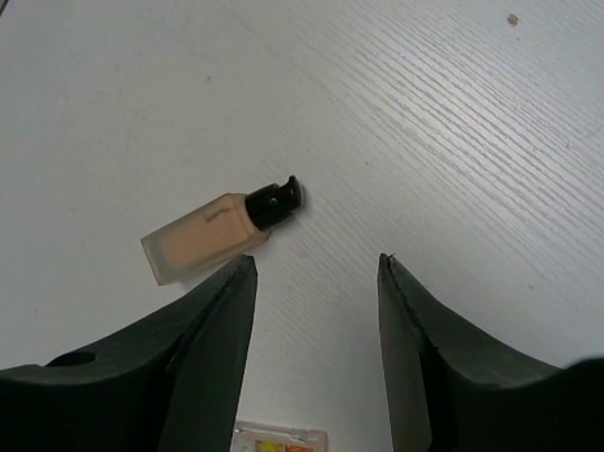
What's the additional depth of the point at [382, 174] compared with the point at [446, 342]? Report lengths in inches.
8.3 in
What's the additional depth of the point at [494, 258] compared with the point at [90, 363]? Report lengths in inches.
8.0 in
What's the additional depth of the point at [128, 220] compared with the point at [238, 340]? Report lengths in inches.
8.7 in
Depth of the point at [37, 324] from the viewer? Report lengths in inches.
14.8 in
Give me the direct distance from the point at [494, 258] to the point at [128, 220]. Report lengths in inches.
9.3 in
